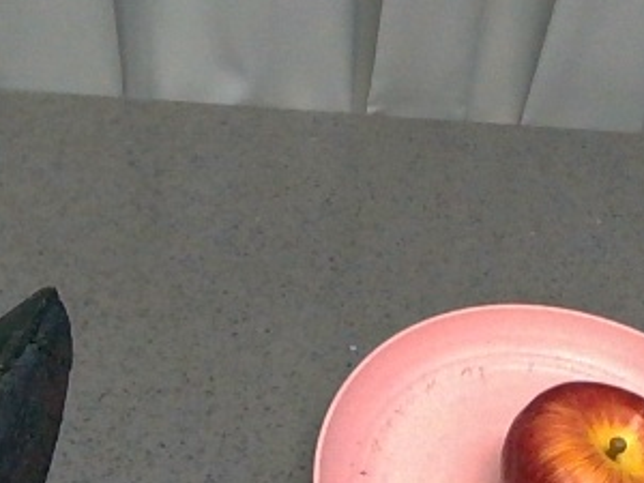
> The spot at 355,378 is how far from the spot at 492,166? Answer in centimetres. Answer in JSON.
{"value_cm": 26.8}
> How much distance separates the camera from the spot at 361,250? Answer in centimetres. Answer in JSON.
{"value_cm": 55.7}
> Which one is farther, camera-wise: the spot at 615,78 or the spot at 151,346? Answer in JSON.
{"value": "spot at 615,78"}
> Between the spot at 361,250 and the spot at 615,78, how far is it? Answer in centimetres. Answer in JSON.
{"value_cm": 26.3}
